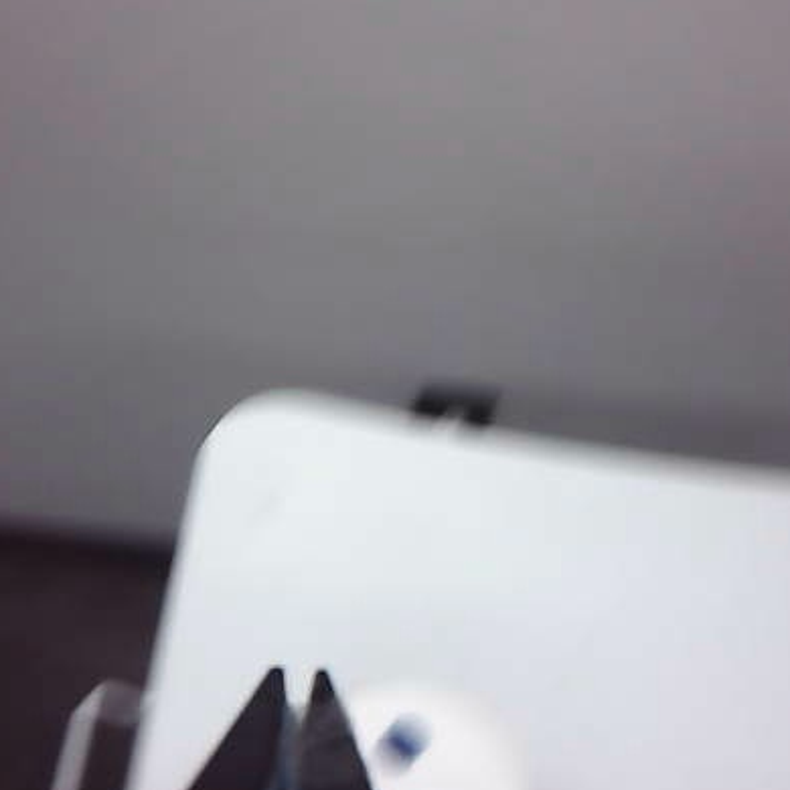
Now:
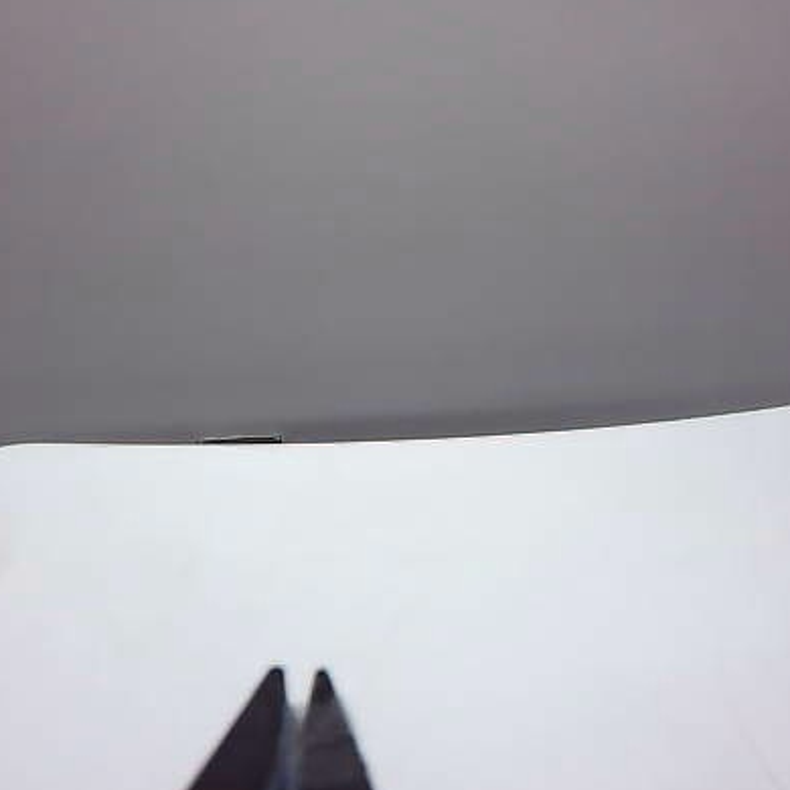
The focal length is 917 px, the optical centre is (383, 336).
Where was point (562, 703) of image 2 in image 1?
[727, 760]
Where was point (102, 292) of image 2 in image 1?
[359, 247]
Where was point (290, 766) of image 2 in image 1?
on the gripper
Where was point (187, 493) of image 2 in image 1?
[420, 481]
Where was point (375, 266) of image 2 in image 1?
[617, 260]
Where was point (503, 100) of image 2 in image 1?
[786, 118]
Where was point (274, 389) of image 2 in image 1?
[496, 356]
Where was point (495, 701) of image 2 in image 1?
[665, 742]
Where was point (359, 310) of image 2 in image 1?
[592, 299]
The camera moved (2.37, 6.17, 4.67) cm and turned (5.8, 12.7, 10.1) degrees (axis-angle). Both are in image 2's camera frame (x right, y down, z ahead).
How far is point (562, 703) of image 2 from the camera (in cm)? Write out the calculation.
In image 1: (727, 760)
Lens distortion: small
Without the rotation = (727, 760) rotated by (-5.8, -12.7, -10.1) degrees = (596, 796)
Shift in y = 796 − 703 = 93 px
Pixels from centre = 796 − 336 = 460 px
Depth = (focal length × move down − pixels from centre × move ahead) / shift = (917 × 6.17 − 460 × 4.67) / 93 = (5657.89 − 2148.2) / 93 = 3509.69 / 93 = 37.7 cm
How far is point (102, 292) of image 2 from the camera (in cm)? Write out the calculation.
In image 1: (359, 247)
Lens distortion: small
Without the rotation = (359, 247) rotated by (-5.8, -12.7, -10.1) degrees = (145, 363)
Shift in y = 363 − 292 = 71 px
Pixels from centre = 363 − 336 = 27 px
Depth = (focal length × move down − pixels from centre × move ahead) / shift = (917 × 6.17 − 27 × 4.67) / 71 = (5657.89 − 126.09) / 71 = 5531.8 / 71 = 77.9 cm
